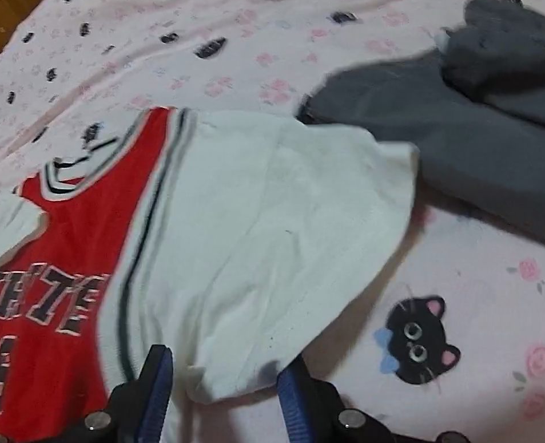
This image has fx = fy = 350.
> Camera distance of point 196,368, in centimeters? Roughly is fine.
12 cm
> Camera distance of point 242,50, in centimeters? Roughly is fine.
29 cm
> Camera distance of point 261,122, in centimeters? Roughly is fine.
18 cm
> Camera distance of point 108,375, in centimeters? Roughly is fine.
12 cm
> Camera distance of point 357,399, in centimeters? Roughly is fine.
10 cm
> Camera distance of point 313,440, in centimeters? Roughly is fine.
7 cm
